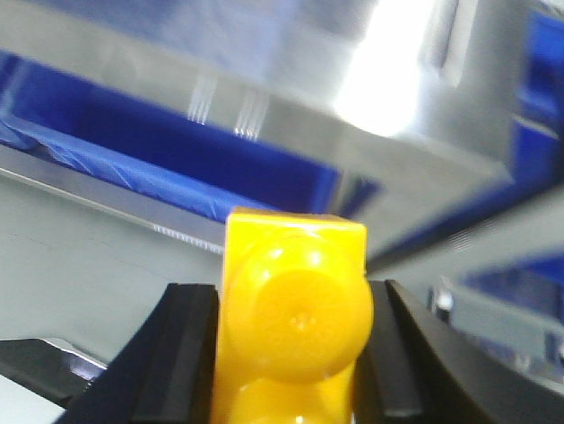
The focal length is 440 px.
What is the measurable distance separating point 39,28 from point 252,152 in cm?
52.6

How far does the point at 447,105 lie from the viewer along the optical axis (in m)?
0.22

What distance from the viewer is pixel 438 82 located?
0.23 m

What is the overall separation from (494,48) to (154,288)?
90.4cm

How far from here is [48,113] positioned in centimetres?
65.0

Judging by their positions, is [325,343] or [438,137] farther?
[438,137]

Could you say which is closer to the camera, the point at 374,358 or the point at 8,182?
the point at 374,358

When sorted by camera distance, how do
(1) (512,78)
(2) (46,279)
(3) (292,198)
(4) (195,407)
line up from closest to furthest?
(4) (195,407)
(1) (512,78)
(3) (292,198)
(2) (46,279)

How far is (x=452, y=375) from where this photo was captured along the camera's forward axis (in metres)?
0.07

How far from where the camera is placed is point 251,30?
0.724 ft

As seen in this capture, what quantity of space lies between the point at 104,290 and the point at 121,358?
99.9 centimetres

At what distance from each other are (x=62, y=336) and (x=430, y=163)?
936 mm

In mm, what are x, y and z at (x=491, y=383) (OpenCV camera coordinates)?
(33, 27, 72)

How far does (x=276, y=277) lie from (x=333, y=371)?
2.1 centimetres

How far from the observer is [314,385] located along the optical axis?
0.300 ft

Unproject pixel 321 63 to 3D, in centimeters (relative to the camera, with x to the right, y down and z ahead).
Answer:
(1.9, -7.3, 21.7)

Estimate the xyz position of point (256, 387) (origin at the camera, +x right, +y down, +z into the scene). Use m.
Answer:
(-0.005, 0.035, 0.092)

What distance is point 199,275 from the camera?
3.377ft

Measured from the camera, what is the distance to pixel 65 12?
0.687 feet

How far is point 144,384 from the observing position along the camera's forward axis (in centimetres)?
8.1

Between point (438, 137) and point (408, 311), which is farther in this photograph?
point (438, 137)

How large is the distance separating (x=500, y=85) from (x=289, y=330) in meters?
0.22

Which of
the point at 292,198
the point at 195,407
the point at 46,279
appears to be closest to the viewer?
the point at 195,407
